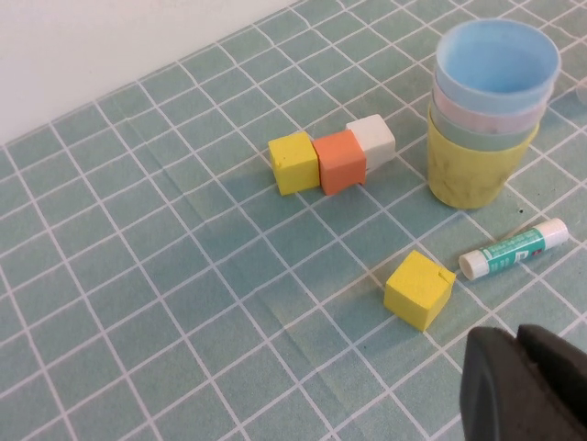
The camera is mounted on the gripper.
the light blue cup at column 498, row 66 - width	7.7 centimeters
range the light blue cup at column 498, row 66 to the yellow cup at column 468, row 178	8.3 centimeters
